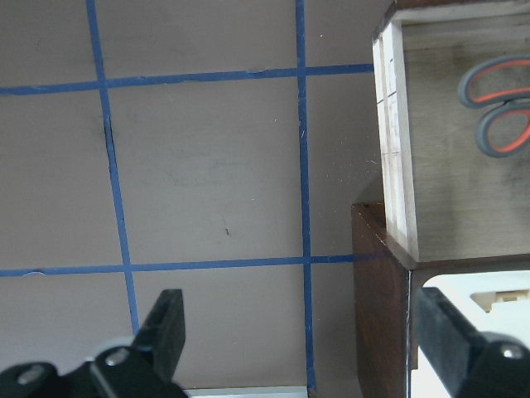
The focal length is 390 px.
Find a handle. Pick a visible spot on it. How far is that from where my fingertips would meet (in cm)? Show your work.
Where the fingertips would meet: pixel (299, 292), depth ≈ 15.9 cm
Handle: pixel (512, 108), depth ≈ 35.2 cm
Ahead = object depth − fingertip depth = 35.2 − 15.9 = 19.3 cm
Right of the fingertips ≈ 20.8 cm
Down from the fingertips ≈ -12.0 cm
Distance = √(ahead² + right² + down²) = √(19.3² + 20.8² + (-12.0)²) = 30.8 cm
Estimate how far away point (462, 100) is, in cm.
35.4
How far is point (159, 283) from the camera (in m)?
0.510
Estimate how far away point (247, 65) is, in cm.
45.1
